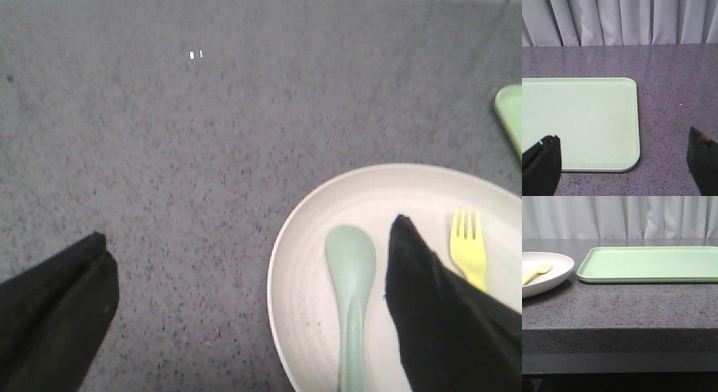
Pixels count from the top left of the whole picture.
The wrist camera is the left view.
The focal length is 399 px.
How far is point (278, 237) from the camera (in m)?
0.280
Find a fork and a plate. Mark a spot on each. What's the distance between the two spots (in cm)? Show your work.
Fork: at (468, 249), depth ≈ 30.2 cm
Plate: at (310, 270), depth ≈ 29.6 cm
Gap in the image plane ≈ 12.0 cm
Depth gap = 30.2 − 29.6 = 0.6 cm
Total distance = √(gap in the image plane² + depth gap²) = √(12.0² + 0.6²) = 12.0 cm
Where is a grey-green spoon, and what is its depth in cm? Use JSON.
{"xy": [352, 277], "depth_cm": 28.2}
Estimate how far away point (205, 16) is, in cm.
54.2
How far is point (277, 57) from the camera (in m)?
0.479
